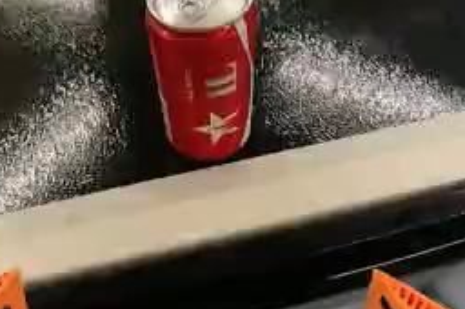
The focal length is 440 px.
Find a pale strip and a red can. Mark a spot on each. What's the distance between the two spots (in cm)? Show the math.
Pale strip: at (207, 206), depth ≈ 27.3 cm
Red can: at (200, 6), depth ≈ 21.7 cm
Difference in the image plane ≈ 10.2 cm
Depth difference = 27.3 - 21.7 = 5.6 cm
Straight-line distance = √(difference in the image plane² + depth difference²) = √(10.2² + 5.6²) = 11.6 cm
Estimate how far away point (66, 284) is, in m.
0.256
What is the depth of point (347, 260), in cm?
26.8
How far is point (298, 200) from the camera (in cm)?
27.1
